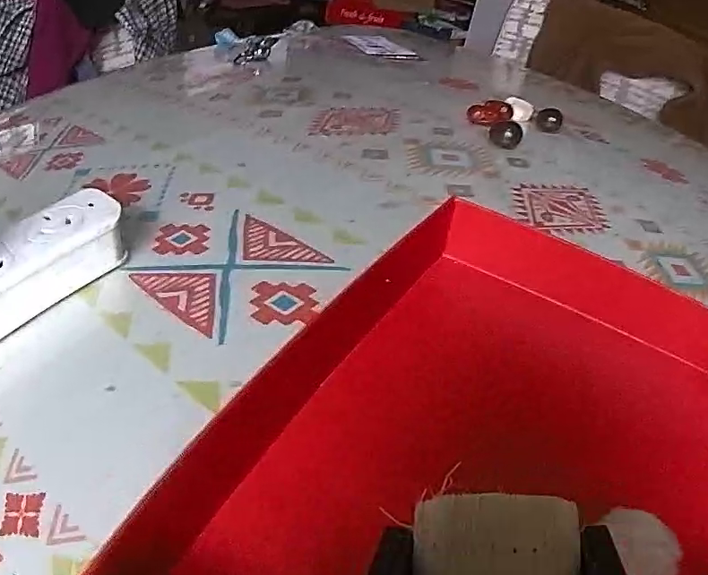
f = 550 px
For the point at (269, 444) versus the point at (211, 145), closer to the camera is the point at (269, 444).
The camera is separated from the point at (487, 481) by 7 inches.
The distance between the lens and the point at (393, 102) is 20 inches.
